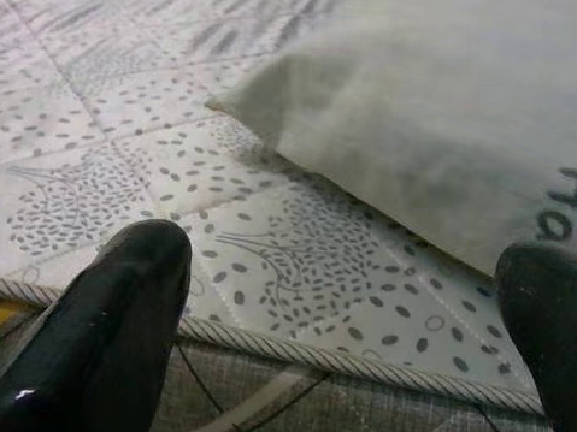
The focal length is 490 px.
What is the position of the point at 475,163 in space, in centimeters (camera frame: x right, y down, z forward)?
(8.7, -2.5, 22.4)

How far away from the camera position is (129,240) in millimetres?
88

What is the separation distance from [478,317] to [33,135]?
12.67 inches

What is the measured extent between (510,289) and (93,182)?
28.5 cm

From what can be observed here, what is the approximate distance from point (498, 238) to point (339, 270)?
8.8 centimetres

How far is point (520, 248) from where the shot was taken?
9.6cm

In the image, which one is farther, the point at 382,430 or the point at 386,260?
the point at 386,260

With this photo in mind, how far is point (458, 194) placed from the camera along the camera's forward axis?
235mm

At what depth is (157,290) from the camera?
82 mm

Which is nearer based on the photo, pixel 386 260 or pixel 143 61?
pixel 386 260

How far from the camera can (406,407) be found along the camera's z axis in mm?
225

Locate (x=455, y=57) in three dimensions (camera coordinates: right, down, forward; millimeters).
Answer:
(81, -77, 234)

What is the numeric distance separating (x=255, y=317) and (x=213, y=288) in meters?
0.029

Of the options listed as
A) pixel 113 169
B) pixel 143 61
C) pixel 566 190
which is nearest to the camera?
pixel 566 190

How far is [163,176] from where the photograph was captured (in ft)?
1.084

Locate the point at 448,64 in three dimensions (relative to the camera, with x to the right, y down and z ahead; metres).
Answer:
(0.078, -0.074, 0.234)

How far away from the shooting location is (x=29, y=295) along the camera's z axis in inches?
9.67

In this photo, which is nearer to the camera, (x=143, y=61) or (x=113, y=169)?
(x=113, y=169)

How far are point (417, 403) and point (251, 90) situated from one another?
0.689ft

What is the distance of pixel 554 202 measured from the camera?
20.5 centimetres

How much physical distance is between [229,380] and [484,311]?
141 millimetres

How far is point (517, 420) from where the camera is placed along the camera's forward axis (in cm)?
21.9

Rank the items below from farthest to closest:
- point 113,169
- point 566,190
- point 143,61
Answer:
point 143,61 → point 113,169 → point 566,190
